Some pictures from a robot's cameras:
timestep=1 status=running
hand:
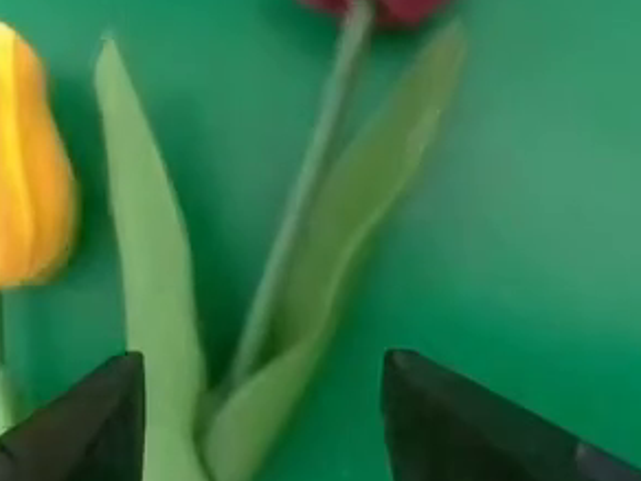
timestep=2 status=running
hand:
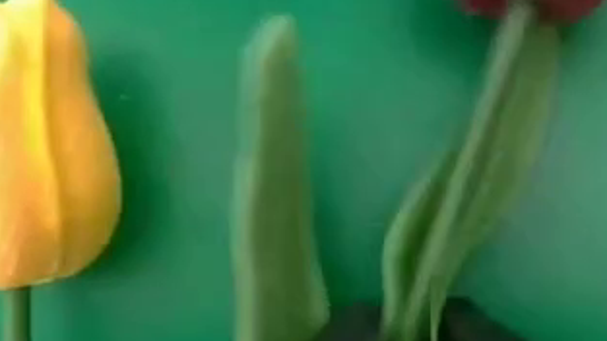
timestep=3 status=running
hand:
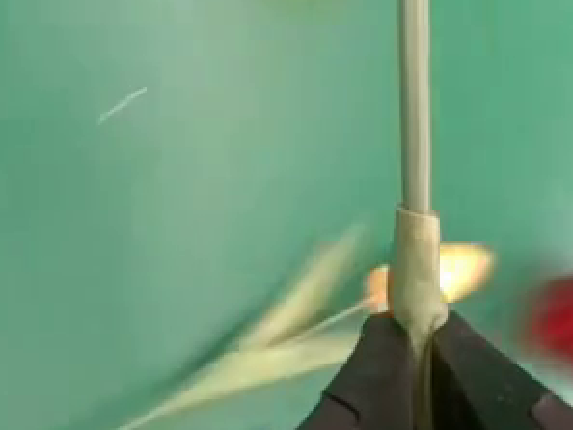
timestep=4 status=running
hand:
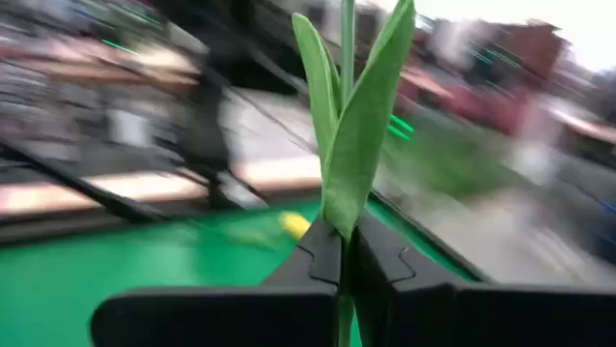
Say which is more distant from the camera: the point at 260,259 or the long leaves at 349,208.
Looks like the point at 260,259.
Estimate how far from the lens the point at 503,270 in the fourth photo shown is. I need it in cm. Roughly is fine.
186 cm.
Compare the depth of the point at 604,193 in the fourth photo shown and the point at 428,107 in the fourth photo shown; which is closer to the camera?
Should be the point at 604,193 in the fourth photo shown.
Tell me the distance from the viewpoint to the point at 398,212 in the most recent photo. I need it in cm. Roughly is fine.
Roughly 66 cm from the viewpoint.
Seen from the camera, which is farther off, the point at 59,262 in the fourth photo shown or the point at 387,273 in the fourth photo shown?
the point at 59,262 in the fourth photo shown
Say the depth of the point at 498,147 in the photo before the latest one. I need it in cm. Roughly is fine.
34 cm, roughly.
